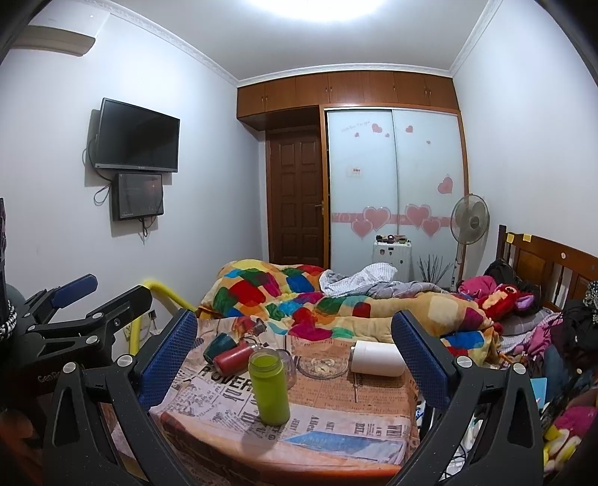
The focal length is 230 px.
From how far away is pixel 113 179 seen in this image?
1048mm

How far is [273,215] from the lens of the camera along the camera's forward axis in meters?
3.21

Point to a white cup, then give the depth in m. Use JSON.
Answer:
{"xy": [378, 358], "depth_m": 0.464}

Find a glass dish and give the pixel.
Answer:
[323,366]

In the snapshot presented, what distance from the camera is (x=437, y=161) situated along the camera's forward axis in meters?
1.90

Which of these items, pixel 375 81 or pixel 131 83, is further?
pixel 375 81

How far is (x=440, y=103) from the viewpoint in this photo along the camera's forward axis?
1.71m

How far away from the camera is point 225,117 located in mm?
2188

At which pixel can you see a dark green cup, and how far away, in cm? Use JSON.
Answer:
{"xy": [219, 346], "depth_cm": 56.4}

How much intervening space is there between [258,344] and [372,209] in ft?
6.25

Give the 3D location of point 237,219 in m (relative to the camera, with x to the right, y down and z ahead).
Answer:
(-0.631, -0.323, 2.629)

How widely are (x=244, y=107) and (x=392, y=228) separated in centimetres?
217.1

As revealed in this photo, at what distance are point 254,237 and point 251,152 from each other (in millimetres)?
1149

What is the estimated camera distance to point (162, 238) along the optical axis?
5.009 feet

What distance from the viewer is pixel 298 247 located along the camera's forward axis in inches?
124.80

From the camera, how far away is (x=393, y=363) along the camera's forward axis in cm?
44.6

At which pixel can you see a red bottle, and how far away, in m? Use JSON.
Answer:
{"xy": [234, 358], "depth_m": 0.529}

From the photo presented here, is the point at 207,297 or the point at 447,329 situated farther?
the point at 207,297

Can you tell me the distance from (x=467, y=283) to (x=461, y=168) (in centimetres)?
135.5

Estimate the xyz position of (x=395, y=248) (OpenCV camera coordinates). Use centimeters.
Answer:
(90.8, 0.5, 189.0)

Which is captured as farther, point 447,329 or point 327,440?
point 447,329
